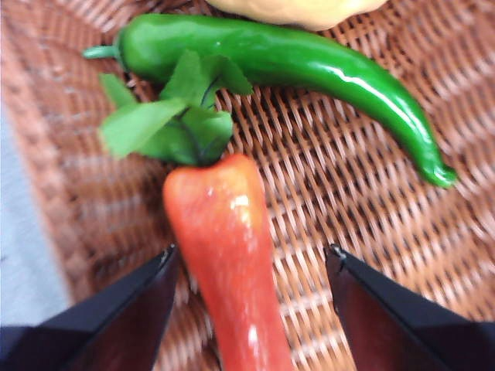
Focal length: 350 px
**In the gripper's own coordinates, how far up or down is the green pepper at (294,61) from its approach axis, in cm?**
Up 6.9 cm

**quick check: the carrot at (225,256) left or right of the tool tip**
Left

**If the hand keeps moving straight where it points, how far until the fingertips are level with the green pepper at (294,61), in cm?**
5.4 cm

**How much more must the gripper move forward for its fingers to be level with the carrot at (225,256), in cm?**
0.7 cm

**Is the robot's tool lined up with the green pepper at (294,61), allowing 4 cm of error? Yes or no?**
No

